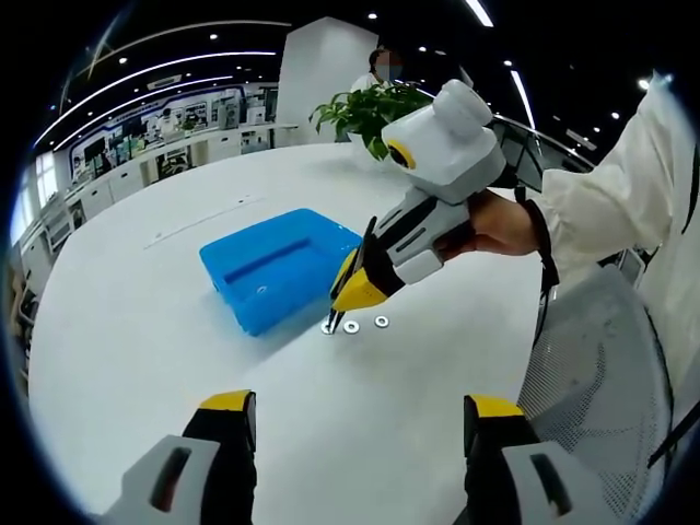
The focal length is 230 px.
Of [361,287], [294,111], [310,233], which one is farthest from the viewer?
[294,111]

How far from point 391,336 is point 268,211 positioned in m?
0.34

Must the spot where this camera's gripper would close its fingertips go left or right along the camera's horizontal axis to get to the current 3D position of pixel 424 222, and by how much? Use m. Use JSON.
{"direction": "right", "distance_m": 0.044}

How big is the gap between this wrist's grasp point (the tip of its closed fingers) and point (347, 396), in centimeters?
8.5

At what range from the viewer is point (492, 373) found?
0.707 ft

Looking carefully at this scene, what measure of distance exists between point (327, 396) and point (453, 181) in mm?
195

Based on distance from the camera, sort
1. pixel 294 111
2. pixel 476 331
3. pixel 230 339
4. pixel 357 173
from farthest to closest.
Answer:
1. pixel 294 111
2. pixel 357 173
3. pixel 476 331
4. pixel 230 339

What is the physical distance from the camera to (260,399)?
170 millimetres

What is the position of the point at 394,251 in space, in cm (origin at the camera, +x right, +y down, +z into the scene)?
(2.5, -2.2, 16.8)

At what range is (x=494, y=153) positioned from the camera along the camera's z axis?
11.8cm

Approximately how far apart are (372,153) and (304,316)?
0.57 m

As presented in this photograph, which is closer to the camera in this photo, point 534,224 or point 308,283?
point 534,224

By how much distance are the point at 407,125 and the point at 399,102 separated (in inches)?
22.21

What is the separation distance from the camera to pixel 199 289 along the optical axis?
0.817ft

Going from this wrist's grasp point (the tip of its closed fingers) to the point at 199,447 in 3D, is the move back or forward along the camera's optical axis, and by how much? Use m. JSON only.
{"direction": "back", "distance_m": 0.068}

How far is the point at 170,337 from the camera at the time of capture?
19.0cm

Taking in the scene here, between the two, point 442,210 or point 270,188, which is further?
point 270,188

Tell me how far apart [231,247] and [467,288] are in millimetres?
330

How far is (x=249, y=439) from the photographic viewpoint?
7.0 cm

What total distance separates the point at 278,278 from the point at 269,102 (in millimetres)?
5505

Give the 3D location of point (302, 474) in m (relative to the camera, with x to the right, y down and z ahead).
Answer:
(-0.045, 0.150, 0.129)

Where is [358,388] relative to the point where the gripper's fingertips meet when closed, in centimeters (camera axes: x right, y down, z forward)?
(-0.6, 4.0, 7.8)

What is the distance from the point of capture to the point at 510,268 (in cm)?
38.4

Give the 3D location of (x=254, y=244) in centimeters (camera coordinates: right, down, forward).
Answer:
(-13.9, -4.7, 27.8)

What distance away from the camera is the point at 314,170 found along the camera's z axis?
25.40 inches

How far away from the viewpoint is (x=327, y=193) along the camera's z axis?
50.8 centimetres

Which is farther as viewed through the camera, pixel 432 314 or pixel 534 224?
pixel 432 314
